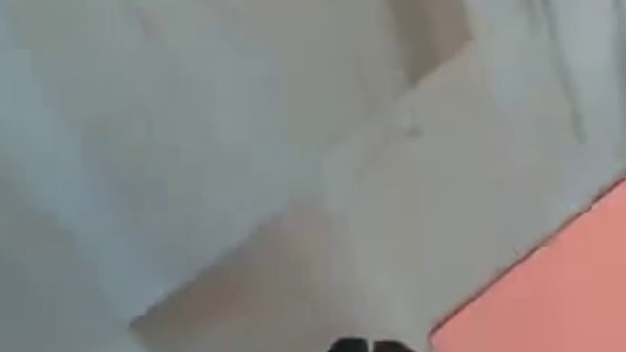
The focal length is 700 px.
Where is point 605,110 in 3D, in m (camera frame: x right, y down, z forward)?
(0.070, -0.015, 0.169)

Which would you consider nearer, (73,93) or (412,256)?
(73,93)

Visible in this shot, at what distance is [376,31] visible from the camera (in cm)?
13.1

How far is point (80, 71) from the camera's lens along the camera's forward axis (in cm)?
10.5

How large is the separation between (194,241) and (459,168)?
0.197 ft

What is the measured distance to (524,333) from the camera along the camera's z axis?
6.50 inches

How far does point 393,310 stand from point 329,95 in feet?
0.153

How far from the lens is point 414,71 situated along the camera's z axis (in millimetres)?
137

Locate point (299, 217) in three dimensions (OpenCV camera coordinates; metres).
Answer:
(-0.003, 0.008, 0.128)

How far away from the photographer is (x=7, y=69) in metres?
0.100

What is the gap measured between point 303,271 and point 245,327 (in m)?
0.015

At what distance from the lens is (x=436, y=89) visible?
14.1 cm

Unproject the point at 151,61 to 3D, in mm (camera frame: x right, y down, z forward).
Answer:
(-25, -17, 110)

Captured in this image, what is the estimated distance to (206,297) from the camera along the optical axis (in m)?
0.120

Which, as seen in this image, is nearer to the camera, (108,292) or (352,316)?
(108,292)

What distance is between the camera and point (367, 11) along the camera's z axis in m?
0.130

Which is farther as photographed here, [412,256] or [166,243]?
[412,256]

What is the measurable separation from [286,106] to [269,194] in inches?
0.62

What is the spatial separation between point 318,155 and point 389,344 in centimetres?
4.3

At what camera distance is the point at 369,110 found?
133 mm
